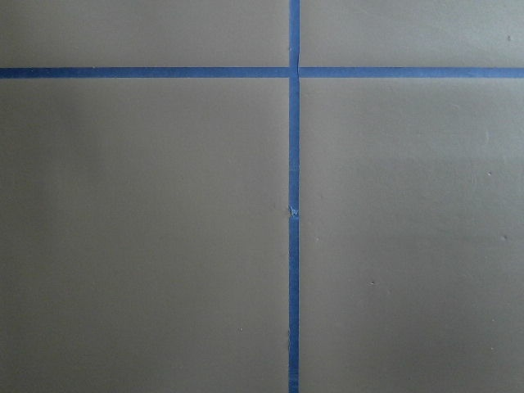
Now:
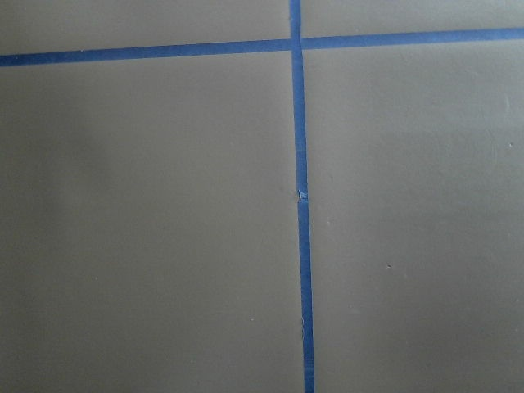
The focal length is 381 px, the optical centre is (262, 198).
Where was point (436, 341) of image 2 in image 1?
[416, 356]
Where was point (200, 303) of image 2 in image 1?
[192, 311]
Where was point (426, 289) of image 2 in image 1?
[408, 306]
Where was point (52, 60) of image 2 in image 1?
[66, 74]
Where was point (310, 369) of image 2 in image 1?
[295, 380]
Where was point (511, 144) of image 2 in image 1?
[489, 173]
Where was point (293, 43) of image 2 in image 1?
[291, 71]
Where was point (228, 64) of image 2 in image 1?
[230, 87]
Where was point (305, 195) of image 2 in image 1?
[296, 212]
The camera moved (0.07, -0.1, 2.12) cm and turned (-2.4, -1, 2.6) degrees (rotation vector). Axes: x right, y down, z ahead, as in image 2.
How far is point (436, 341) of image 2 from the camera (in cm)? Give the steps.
Same point in image 1: (416, 356)
Lens distortion: small
Corrected for the turn = (416, 356) rotated by (2.4, 1, -2.6) degrees = (428, 332)
Shift in y = 332 − 341 = -9 px, too small to triangulate
Depth ≈ 36.1 cm
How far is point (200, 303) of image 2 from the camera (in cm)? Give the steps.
Same point in image 1: (192, 311)
Lens distortion: small
Corrected for the turn = (192, 311) rotated by (2.4, 1, -2.6) degrees = (204, 296)
Shift in y = 296 − 303 = -7 px, too small to triangulate
Depth ≈ 35.8 cm
